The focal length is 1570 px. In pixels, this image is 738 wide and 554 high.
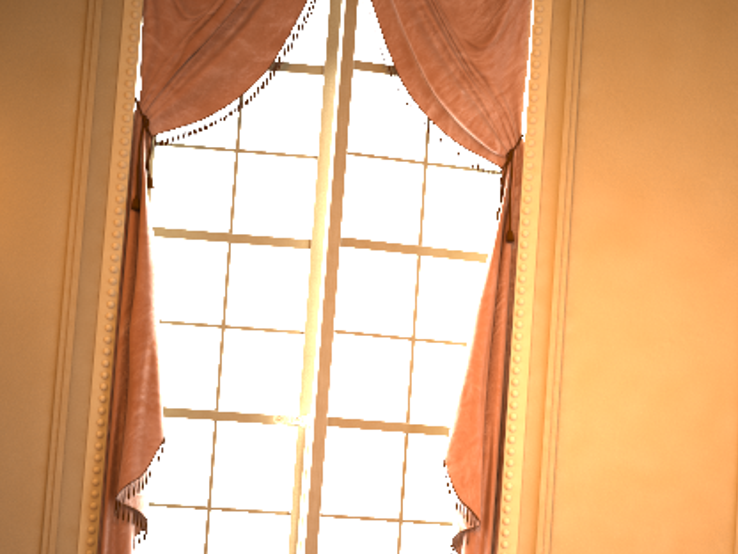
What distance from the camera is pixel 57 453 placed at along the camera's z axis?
515 centimetres

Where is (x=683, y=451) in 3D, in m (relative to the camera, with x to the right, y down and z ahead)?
(1.03, 0.57, 5.05)

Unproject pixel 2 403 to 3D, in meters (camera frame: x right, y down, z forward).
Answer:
(-1.16, 0.41, 5.16)

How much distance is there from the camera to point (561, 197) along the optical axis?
5.30 m

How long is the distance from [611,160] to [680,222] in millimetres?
322

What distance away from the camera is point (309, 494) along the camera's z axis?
5.32m

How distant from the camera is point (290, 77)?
569cm

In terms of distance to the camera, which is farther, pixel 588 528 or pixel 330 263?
pixel 330 263

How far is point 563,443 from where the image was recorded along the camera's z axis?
518 centimetres

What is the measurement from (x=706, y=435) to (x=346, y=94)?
1711 millimetres

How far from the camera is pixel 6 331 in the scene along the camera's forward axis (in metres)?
5.19

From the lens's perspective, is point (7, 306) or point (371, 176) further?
point (371, 176)

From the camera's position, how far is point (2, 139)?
5.27 m

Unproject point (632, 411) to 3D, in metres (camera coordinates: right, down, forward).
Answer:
(0.87, 0.44, 5.13)

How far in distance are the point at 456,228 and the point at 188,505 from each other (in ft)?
4.39

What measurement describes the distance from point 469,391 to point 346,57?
1.26 meters

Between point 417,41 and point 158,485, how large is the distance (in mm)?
1754

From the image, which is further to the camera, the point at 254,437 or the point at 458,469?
the point at 254,437

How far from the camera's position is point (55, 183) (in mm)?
5303

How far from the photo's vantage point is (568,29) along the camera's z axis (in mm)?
5424

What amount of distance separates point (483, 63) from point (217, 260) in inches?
45.1
